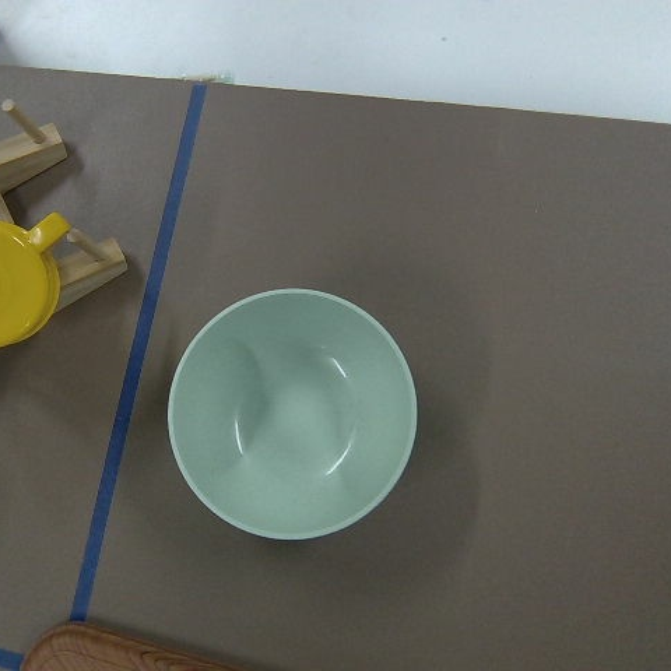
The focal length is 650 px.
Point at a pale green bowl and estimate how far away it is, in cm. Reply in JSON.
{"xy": [294, 399], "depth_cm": 39.7}
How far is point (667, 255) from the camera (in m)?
0.394
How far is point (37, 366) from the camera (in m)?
0.432
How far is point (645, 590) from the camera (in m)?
0.356
